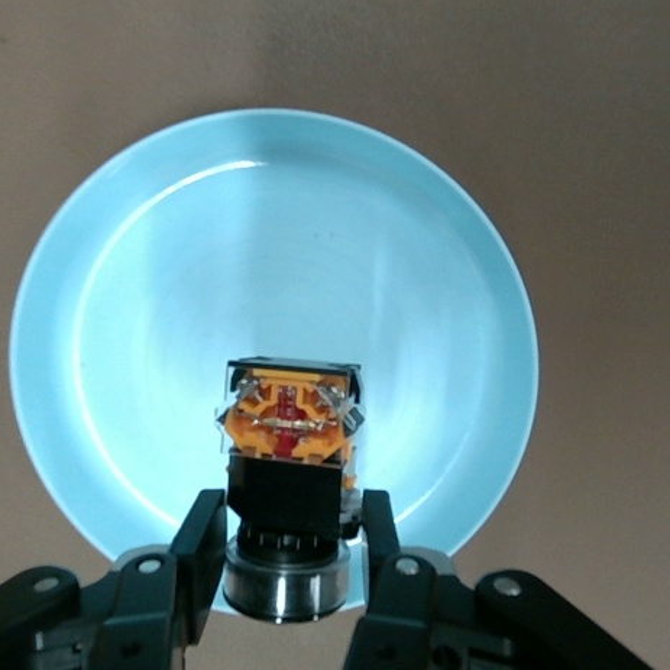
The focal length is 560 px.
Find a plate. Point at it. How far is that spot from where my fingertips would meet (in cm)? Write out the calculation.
Where the fingertips would meet: pixel (292, 541), depth: about 16.4 cm
Plate: pixel (266, 232), depth: about 20.0 cm
Forward = object depth - fingertip depth = 20.0 - 16.4 = 3.6 cm
Right of the fingertips: about -1.1 cm
Down from the fingertips: about -9.7 cm
Total distance = sqrt(forward^2 + right^2 + down^2) = sqrt(3.6^2 + (-1.1)^2 + (-9.7)^2) = 10.4 cm
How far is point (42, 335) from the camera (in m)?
0.201
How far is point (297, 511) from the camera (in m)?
0.134
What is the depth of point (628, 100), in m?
0.196
